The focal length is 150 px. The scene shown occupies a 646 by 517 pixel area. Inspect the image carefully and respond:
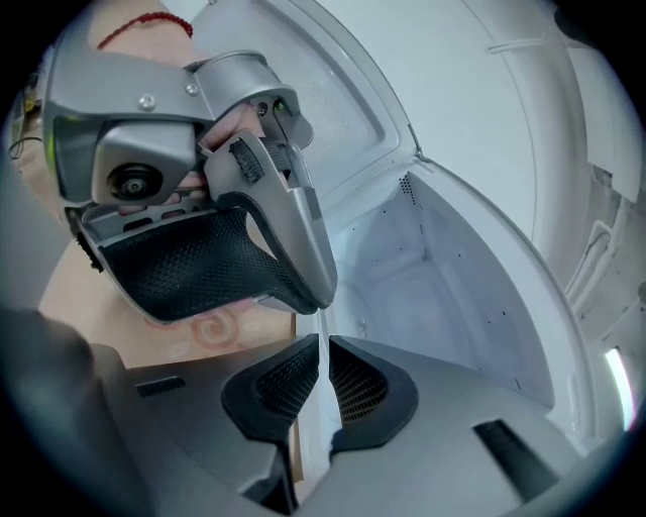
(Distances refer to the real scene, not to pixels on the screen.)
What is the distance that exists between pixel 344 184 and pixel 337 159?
3.5 cm

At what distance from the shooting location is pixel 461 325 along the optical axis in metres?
0.227

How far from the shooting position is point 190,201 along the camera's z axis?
0.269 feet

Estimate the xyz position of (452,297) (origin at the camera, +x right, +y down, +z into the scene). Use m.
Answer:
(0.263, 0.075, 0.257)

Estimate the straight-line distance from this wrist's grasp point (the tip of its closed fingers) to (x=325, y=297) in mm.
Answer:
29

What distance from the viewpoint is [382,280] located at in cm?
38.6

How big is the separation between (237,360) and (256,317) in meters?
0.106

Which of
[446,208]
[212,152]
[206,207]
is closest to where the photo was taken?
[212,152]

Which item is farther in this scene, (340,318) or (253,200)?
(340,318)

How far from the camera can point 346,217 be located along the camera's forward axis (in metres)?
0.228

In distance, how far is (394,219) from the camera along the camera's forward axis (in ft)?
0.837

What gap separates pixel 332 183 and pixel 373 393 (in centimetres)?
21.6

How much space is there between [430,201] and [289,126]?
0.176 metres

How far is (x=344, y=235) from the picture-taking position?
27.7 centimetres

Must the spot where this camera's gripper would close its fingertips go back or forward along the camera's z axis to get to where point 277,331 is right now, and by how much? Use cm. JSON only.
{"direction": "forward", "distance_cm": 5.5}

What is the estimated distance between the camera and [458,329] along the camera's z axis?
0.746 ft

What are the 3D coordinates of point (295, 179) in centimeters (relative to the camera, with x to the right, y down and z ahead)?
(-2.0, -5.6, 9.6)

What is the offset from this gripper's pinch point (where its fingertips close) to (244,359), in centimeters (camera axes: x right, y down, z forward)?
(-2.7, -1.1, -5.3)

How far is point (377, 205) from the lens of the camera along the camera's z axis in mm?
215

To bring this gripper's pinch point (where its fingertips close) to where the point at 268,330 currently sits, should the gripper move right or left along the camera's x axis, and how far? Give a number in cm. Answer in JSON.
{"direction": "left", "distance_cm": 5.5}

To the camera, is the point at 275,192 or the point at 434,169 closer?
the point at 275,192

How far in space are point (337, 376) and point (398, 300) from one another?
31.8 centimetres

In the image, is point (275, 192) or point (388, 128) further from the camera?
point (388, 128)

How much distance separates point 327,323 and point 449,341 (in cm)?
25.8

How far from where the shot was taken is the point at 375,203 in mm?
211

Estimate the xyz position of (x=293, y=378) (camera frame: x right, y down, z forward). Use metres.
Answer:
(-0.015, 0.056, 0.062)

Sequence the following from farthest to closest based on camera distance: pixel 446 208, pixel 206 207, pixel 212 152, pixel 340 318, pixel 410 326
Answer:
pixel 410 326, pixel 340 318, pixel 446 208, pixel 206 207, pixel 212 152
